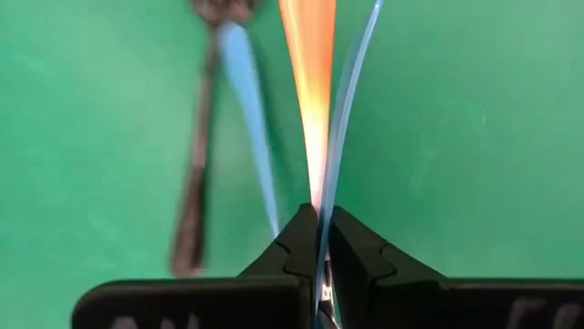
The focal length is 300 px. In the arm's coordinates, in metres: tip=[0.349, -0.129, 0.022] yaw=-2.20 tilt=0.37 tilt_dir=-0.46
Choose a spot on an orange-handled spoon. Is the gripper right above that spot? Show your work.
Orange-handled spoon: pixel (310, 100)
Where the gripper would land: (321, 210)
Error right in the picture ≈ -0.005 m
Error up in the picture ≈ 0.049 m
Picture right, in the arm's axes = (cos(yaw), sin(yaw)) = (cos(-2.20), sin(-2.20)) = (-0.589, -0.808)
Picture up, in the arm's axes = (-sin(yaw), cos(yaw)) = (0.808, -0.589)
Move = error right · picture right + error up · picture up = -0.005 · (-0.589, -0.808) + 0.049 · (0.808, -0.589) = (0.043, -0.025) m
Target = tip + move = (0.349, -0.129) + (0.043, -0.025) = (0.392, -0.154) m
Length of the move = √(0.043² + (-0.025)²) = 0.050 m
Lined up (within 0.02 m)? 0.050 ≥ 0.02, so no
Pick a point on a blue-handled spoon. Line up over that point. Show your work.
Blue-handled spoon: pixel (349, 99)
Where the gripper would land: (321, 210)
Error right in the picture ≈ 0.012 m
Error up in the picture ≈ 0.050 m
Picture right, in the arm's axes = (cos(yaw), sin(yaw)) = (cos(-2.20), sin(-2.20)) = (-0.589, -0.808)
Picture up, in the arm's axes = (-sin(yaw), cos(yaw)) = (0.808, -0.589)
Move = error right · picture right + error up · picture up = 0.012 · (-0.589, -0.808) + 0.050 · (0.808, -0.589) = (0.033, -0.039) m
Target = tip + move = (0.349, -0.129) + (0.033, -0.039) = (0.382, -0.168) m
Length of the move = √(0.033² + (-0.039)²) = 0.051 m
Lined up to begin with (within 0.02 m)? 0.051 ≥ 0.02, so no
